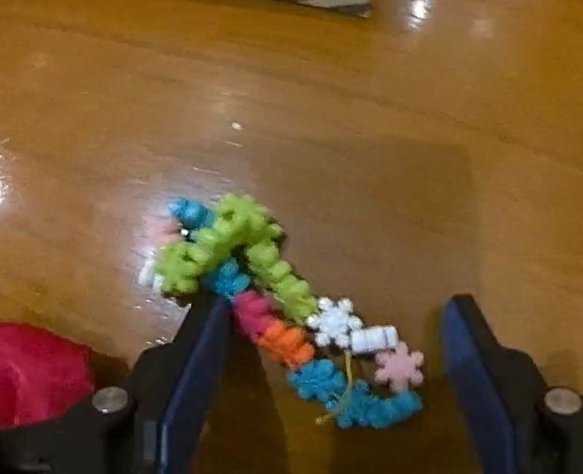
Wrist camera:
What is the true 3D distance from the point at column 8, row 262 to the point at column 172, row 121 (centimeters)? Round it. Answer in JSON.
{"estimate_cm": 7}
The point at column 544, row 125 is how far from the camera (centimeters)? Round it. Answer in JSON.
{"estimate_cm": 14}
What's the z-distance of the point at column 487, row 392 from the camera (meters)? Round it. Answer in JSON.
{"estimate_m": 0.09}
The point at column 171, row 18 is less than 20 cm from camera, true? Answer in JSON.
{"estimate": true}
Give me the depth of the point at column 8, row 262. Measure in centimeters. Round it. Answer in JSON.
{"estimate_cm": 14}
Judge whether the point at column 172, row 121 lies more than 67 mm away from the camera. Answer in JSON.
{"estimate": true}
